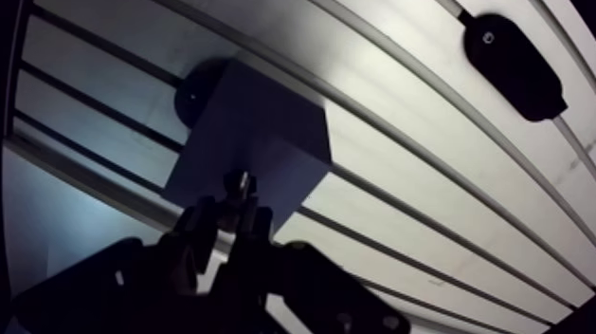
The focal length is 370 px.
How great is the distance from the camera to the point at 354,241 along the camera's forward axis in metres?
0.330

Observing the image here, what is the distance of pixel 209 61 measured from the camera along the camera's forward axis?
0.233m

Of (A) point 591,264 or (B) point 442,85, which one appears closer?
(B) point 442,85

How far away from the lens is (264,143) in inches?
7.42

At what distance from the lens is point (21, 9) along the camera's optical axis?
19.4cm

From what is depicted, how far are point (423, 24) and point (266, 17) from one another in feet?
0.335

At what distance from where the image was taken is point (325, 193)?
0.975 ft

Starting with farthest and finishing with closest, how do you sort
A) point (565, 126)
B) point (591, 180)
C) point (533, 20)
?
point (591, 180)
point (565, 126)
point (533, 20)

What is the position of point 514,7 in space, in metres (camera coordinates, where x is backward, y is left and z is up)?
(-0.203, -0.151, 0.112)

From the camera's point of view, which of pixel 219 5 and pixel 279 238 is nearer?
pixel 219 5

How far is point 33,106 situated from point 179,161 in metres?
0.176

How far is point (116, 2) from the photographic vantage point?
0.672 feet

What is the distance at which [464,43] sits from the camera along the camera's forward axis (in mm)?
222

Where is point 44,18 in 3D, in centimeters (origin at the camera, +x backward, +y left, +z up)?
(-20.7, 19.0, 11.3)

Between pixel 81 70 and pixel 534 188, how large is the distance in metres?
0.406

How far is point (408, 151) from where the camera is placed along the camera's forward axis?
0.274m

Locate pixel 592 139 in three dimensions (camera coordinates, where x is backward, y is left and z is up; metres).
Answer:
(-0.260, -0.280, 0.028)

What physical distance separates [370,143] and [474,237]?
0.162m

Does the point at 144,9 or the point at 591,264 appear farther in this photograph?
the point at 591,264

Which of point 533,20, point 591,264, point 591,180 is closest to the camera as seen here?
point 533,20

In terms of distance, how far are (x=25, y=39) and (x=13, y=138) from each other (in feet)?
0.328

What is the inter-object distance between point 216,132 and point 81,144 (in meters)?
0.165

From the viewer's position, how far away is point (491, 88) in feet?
0.790
